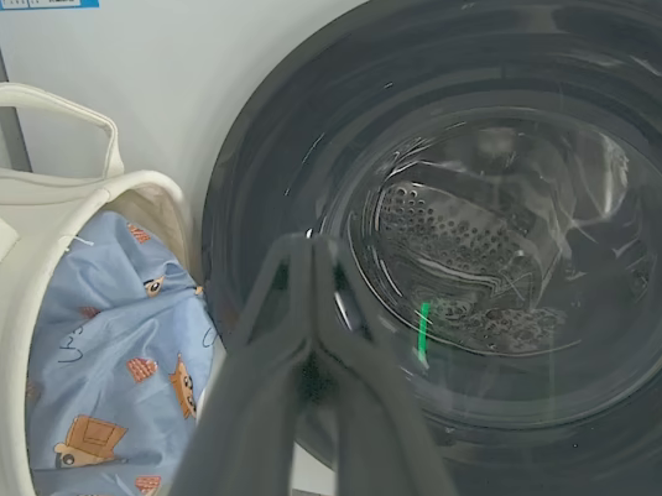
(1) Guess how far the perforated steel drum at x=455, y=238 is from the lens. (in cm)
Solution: 54.3
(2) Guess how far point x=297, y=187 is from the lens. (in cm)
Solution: 49.6
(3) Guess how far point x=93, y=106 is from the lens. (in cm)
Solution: 52.3
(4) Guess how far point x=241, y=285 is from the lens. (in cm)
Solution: 52.3
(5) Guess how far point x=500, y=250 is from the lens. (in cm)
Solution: 53.8
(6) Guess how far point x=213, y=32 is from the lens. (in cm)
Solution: 46.4
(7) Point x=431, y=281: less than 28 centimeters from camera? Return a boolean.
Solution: false
